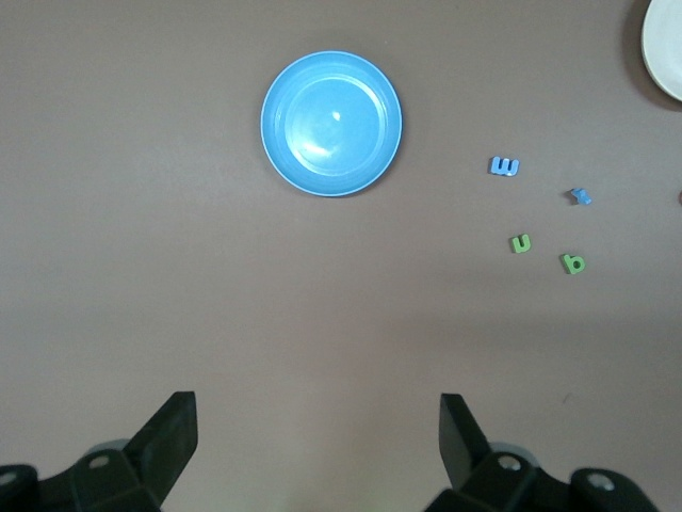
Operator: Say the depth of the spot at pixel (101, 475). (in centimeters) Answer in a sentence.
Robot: Along the camera's viewing axis, the spot at pixel (101, 475) is 9.9 cm out.
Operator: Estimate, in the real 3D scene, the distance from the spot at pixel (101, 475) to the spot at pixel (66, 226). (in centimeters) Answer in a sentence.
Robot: The segment joining the spot at pixel (101, 475) and the spot at pixel (66, 226) has a length of 66.0 cm.
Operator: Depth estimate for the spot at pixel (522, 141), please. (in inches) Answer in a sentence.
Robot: The spot at pixel (522, 141) sits 23.4 in from the camera.
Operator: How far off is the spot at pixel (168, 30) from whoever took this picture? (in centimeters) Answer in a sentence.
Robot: From where the picture was taken, the spot at pixel (168, 30) is about 59.4 cm away.
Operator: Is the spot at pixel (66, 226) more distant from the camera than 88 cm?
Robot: no
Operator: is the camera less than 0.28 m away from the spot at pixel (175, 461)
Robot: yes
